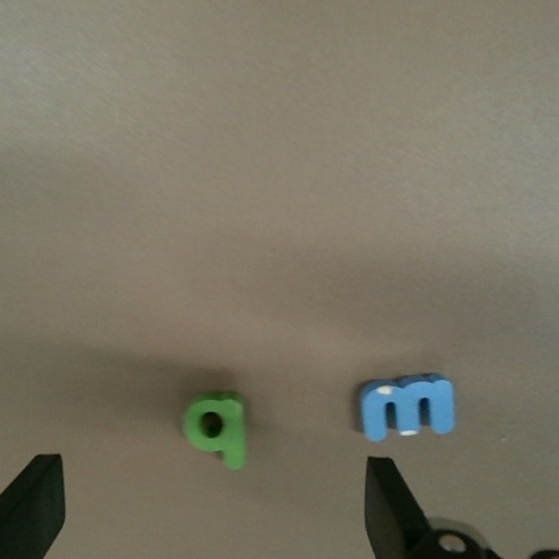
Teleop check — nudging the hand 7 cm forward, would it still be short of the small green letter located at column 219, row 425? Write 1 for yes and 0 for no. 0
